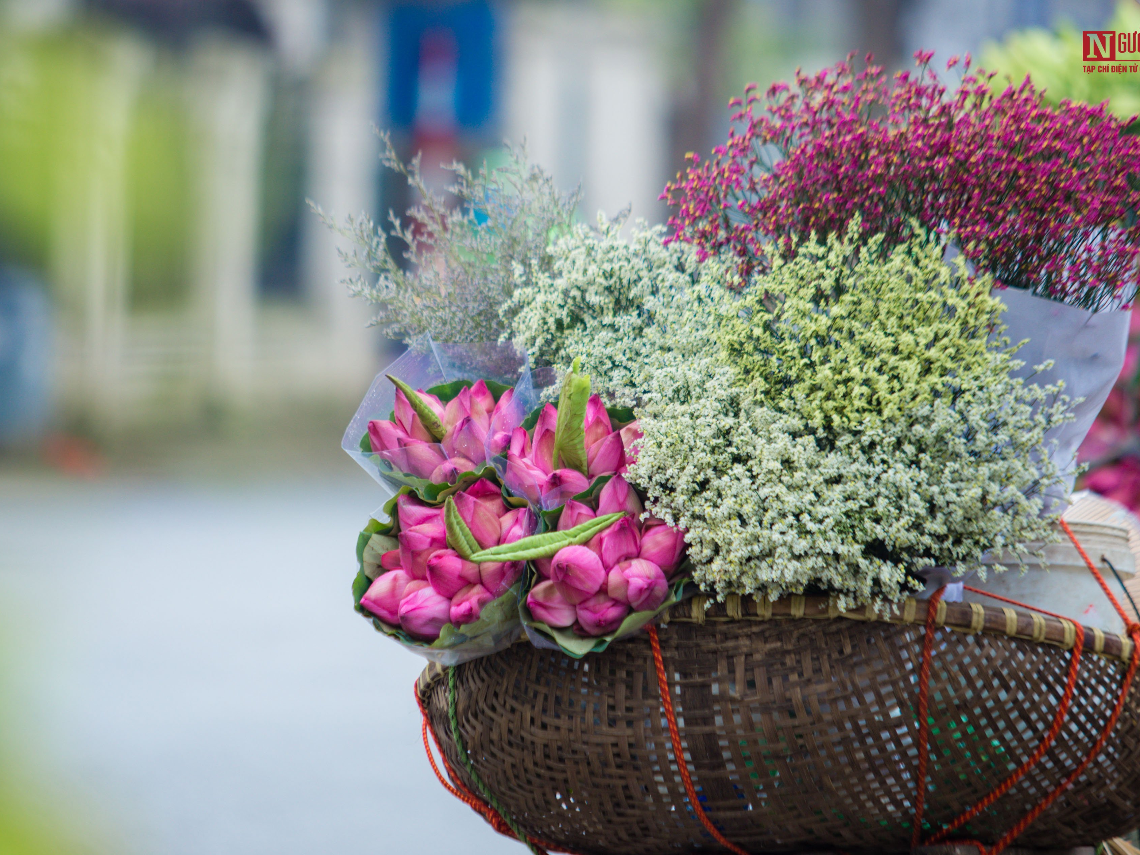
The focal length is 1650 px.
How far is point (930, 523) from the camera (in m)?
1.177
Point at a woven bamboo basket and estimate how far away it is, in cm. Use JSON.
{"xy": [820, 730], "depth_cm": 119.5}
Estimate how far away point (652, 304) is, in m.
1.331
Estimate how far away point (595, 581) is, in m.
1.179
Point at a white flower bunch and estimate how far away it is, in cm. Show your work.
Position in the image: (850, 429)
Edges: (629, 477), (1055, 389)
Size in the image = √((1055 − 629)² + (477 − 389)²) = 435 px
Physical size ≈ 31.8 cm
Depth = focal length × physical size / size in the image = 1650 × 31.8 / 435 = 120.6 cm
